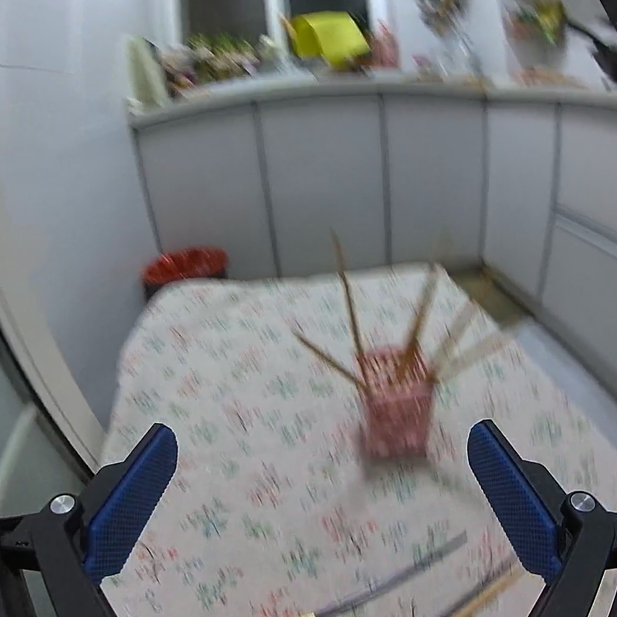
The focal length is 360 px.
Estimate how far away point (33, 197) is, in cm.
44.7
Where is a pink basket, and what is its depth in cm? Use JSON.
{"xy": [396, 411], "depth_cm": 33.9}
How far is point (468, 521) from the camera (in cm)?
29.6
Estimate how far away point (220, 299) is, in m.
0.682
